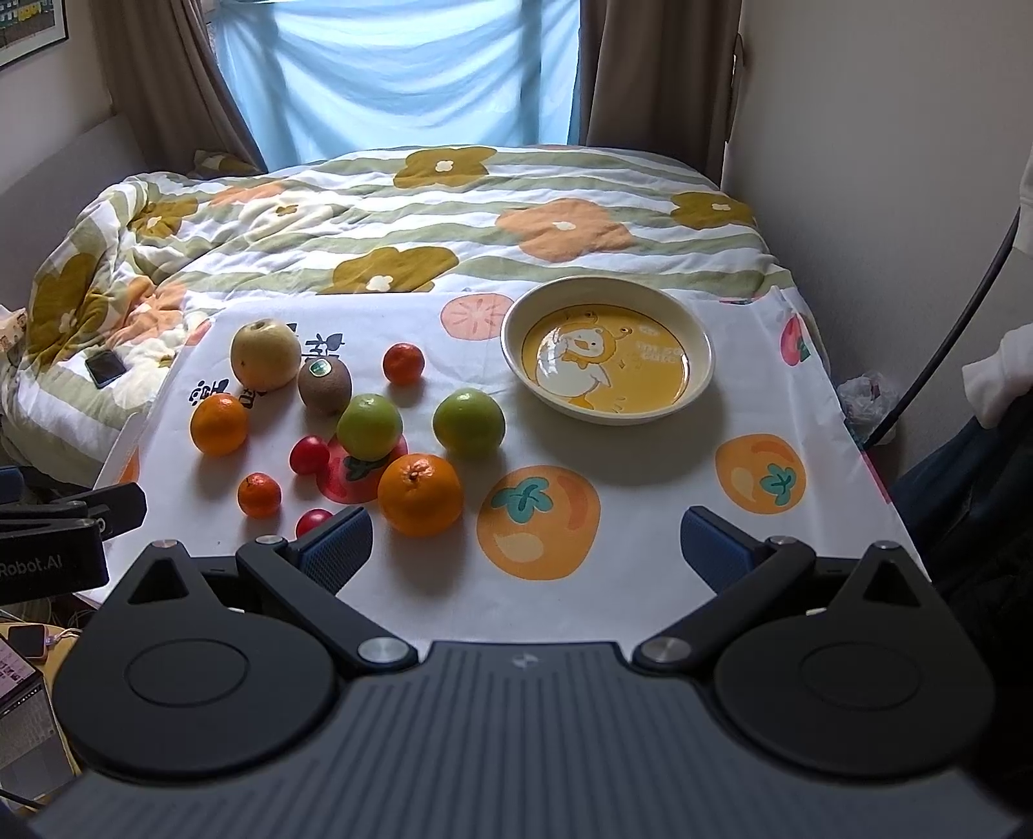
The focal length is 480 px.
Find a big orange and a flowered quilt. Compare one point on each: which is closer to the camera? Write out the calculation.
Big orange: pixel (421, 490), depth: about 31.4 cm
Flowered quilt: pixel (166, 248), depth: about 94.2 cm
Compare the depths: 31.4 < 94.2
Closer to the camera: big orange
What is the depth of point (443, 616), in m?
0.299
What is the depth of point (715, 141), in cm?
135.4
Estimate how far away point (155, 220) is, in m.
1.016
